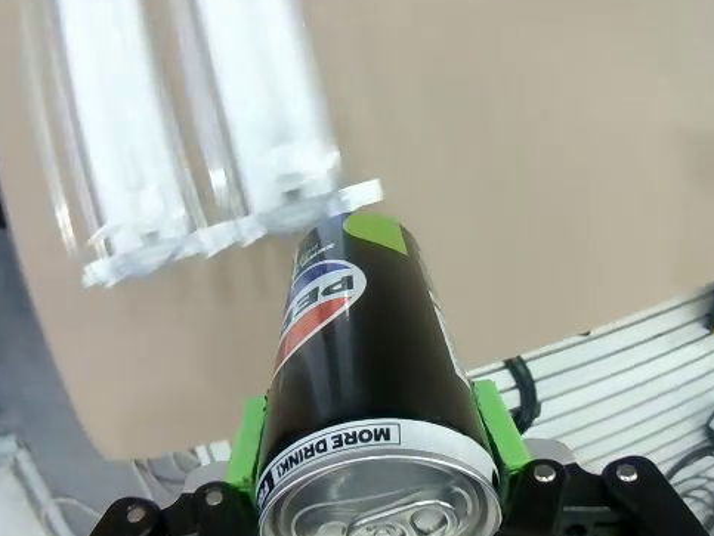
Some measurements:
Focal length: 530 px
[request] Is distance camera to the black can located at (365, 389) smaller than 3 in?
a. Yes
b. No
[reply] b
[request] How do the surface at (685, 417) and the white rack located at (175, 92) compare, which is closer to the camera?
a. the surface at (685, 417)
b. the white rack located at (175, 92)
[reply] b
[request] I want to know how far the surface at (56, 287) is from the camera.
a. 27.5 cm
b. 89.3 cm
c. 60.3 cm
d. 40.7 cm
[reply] d
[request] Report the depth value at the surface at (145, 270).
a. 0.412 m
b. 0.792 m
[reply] a
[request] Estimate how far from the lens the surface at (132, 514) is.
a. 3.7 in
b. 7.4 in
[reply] a
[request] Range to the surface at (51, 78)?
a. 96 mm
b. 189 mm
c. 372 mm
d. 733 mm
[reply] c
